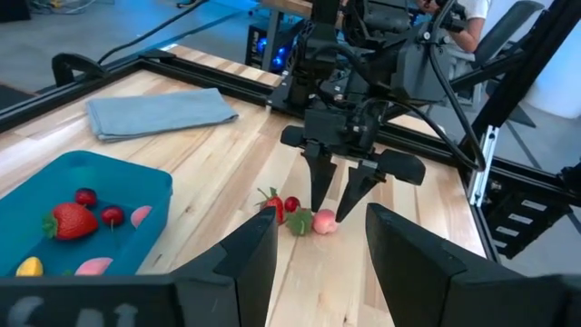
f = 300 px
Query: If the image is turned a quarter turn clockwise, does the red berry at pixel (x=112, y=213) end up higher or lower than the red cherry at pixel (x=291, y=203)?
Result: higher
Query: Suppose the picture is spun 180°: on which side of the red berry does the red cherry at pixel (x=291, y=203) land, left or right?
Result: left
